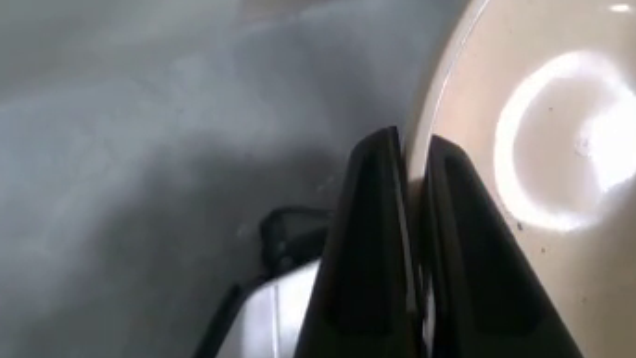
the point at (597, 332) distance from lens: 6.1 in
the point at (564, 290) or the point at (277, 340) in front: The point at (564, 290)
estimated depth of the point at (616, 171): 6.2 in
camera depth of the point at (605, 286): 6.3 in
